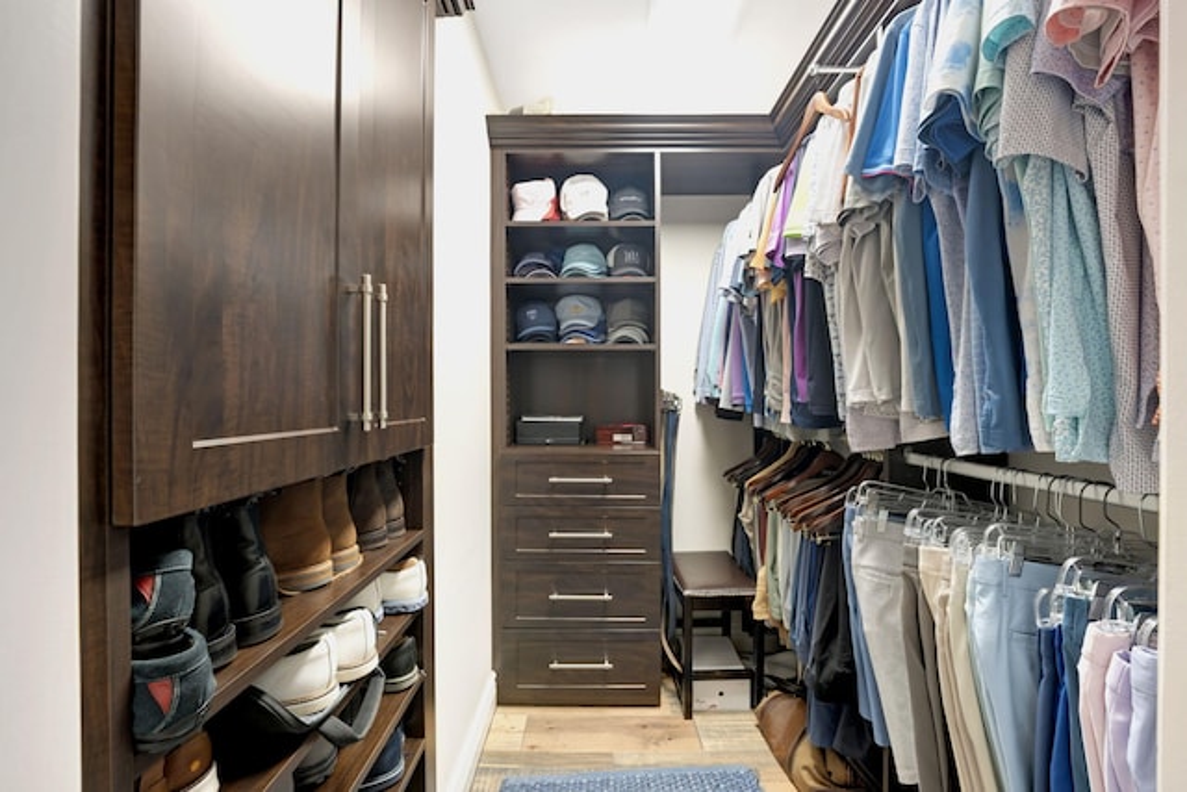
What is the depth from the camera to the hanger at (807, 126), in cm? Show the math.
Edges: (825, 92), (776, 191)
Real size parallel to the image plane ≈ 24.6 cm
Size in the image = √((825 − 776)² + (191 − 92)²) = 110 px
Focal length ≈ 620 px
Distance = focal length × real size / size in the image = 620 × 24.6 / 110 = 138.7 cm
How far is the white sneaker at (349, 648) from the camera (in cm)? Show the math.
Edges: (342, 613), (364, 677)
Real size parallel to the image plane ≈ 10.0 cm
Size in the image = √((364 − 342)² + (677 − 613)²) = 68 px
Distance = focal length × real size / size in the image = 620 × 10.0 / 68 = 91.2 cm
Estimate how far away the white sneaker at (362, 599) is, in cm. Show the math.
Edges: (336, 614), (379, 577)
Real size parallel to the image plane ≈ 9.8 cm
Size in the image = √((379 − 336)² + (614 − 577)²) = 57 px
Distance = focal length × real size / size in the image = 620 × 9.8 / 57 = 106.6 cm
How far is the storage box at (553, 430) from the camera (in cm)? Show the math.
Edges: (514, 430), (583, 430)
Real size parallel to the image plane ≈ 26.4 cm
Size in the image = 583 − 514 = 69 px
Distance = focal length × real size / size in the image = 620 × 26.4 / 69 = 237.2 cm
